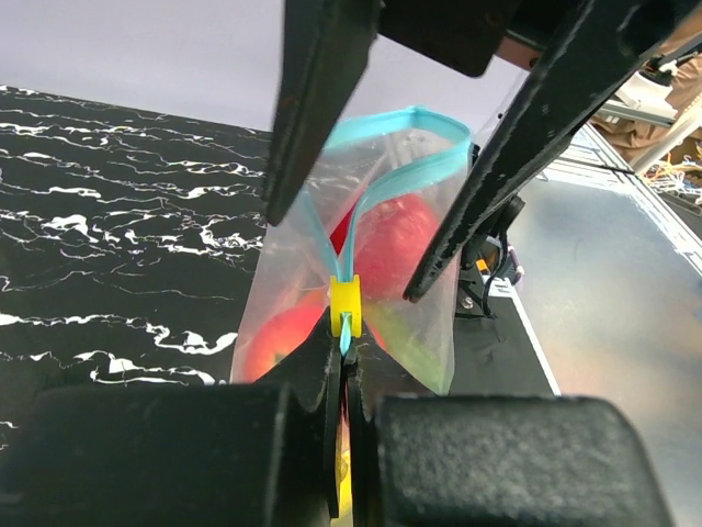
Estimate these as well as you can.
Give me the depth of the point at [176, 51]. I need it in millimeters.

628 millimeters

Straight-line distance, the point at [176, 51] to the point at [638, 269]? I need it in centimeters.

77.4 centimeters

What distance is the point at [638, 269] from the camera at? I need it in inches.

25.7 inches

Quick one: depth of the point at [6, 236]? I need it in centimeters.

41.2 centimeters

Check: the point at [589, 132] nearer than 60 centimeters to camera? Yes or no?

no

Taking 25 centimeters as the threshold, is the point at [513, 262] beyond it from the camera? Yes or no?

yes

